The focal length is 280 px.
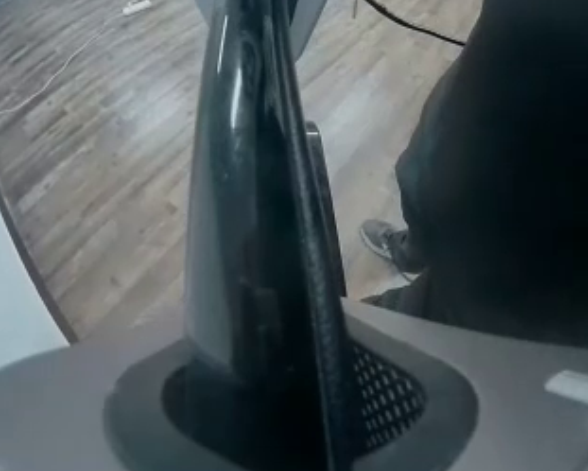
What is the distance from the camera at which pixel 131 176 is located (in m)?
1.121

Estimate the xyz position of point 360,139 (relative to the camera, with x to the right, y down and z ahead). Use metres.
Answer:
(0.303, -0.425, 1.217)

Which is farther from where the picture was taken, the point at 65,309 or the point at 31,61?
the point at 31,61

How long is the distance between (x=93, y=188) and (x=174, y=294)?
2.018 feet

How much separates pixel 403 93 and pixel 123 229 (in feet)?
4.851

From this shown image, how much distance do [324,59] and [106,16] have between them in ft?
5.947

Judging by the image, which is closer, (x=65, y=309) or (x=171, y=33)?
(x=65, y=309)

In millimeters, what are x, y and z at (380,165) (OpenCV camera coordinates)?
(377, -290, 1176)

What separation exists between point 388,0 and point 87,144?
2.296 metres

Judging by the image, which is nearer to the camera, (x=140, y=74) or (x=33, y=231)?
(x=33, y=231)

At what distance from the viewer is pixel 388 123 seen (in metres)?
1.248

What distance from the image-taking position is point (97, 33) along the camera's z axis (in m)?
1.464

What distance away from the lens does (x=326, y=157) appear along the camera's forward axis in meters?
1.181

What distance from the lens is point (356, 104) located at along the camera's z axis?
128.3cm

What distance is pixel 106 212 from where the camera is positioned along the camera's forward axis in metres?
1.068

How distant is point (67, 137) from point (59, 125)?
4.89 inches

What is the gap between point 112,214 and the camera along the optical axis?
1.066 metres

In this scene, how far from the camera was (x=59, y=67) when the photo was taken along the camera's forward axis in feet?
4.394

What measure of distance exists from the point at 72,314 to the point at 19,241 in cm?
43.3

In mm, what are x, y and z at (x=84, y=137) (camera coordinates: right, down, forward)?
(-1061, -441, 1173)

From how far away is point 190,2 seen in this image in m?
1.582
